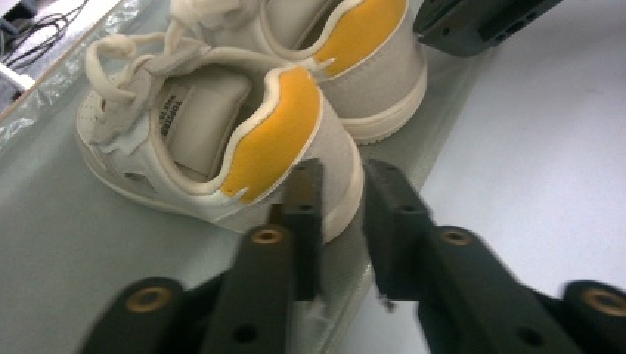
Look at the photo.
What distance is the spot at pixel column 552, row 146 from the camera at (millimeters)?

140mm, roughly.

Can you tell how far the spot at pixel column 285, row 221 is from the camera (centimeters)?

It's 7.3cm away.

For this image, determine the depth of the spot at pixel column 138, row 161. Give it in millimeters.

Maybe 104mm.

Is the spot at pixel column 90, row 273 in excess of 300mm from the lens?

Nope

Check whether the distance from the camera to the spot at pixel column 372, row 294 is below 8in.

Yep

